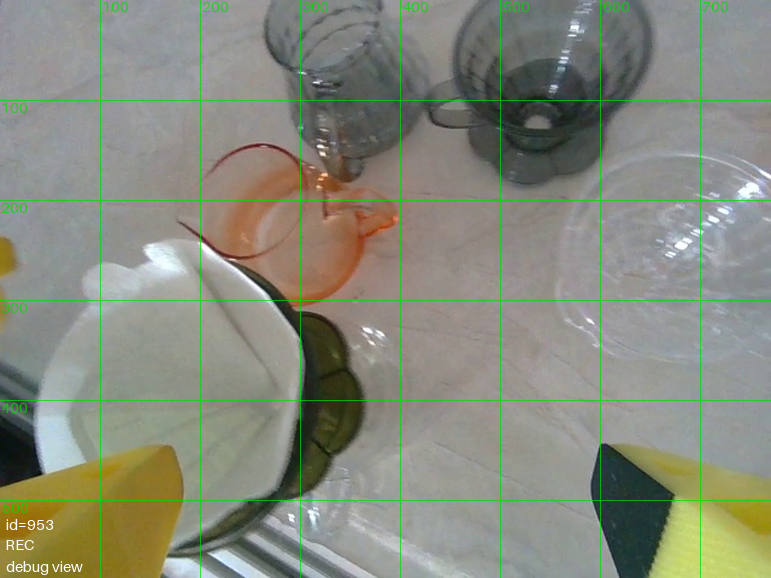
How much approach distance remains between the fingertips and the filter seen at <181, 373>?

~9.6 centimeters

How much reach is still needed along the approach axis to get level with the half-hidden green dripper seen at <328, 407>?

~11.3 centimeters

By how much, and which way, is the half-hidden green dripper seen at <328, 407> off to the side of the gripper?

Left by 2.7 centimeters

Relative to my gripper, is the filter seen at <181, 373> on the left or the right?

Left

